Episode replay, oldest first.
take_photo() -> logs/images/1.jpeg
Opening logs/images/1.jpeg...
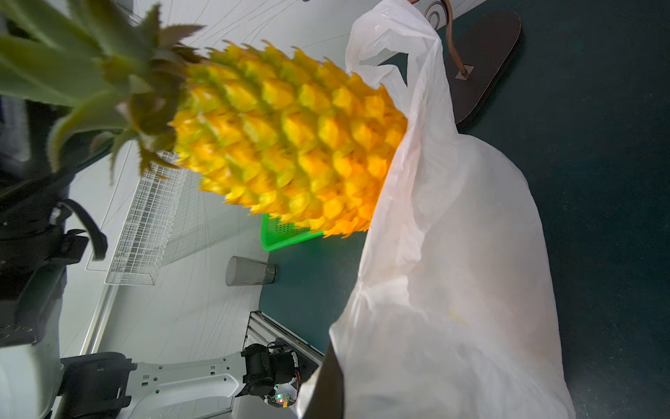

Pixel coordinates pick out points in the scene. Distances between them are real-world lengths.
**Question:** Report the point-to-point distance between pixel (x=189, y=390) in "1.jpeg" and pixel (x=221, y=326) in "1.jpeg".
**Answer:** 39.9 centimetres.

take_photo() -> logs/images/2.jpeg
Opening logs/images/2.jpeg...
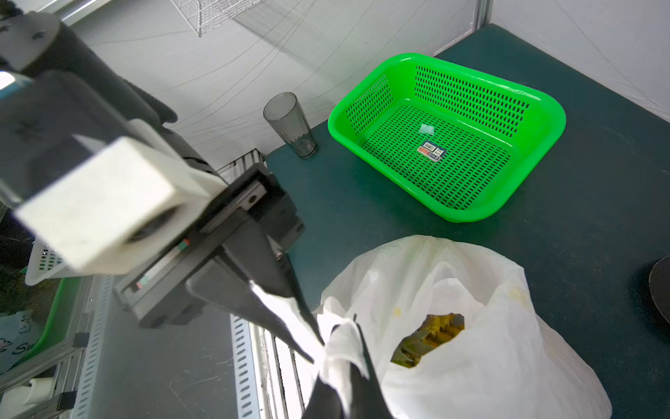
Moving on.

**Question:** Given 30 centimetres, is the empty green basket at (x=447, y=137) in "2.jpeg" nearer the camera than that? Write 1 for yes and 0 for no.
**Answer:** 0

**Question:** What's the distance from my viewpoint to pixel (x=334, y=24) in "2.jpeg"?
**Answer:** 55.4 centimetres.

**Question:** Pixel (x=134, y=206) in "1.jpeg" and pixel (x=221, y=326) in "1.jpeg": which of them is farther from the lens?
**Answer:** Pixel (x=221, y=326) in "1.jpeg".

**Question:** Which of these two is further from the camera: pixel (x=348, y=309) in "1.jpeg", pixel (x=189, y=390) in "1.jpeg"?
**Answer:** Pixel (x=189, y=390) in "1.jpeg".

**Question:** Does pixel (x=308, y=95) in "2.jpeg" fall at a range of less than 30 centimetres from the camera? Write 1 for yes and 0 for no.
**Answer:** 0

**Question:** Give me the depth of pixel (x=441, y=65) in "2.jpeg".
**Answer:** 50.2 centimetres.

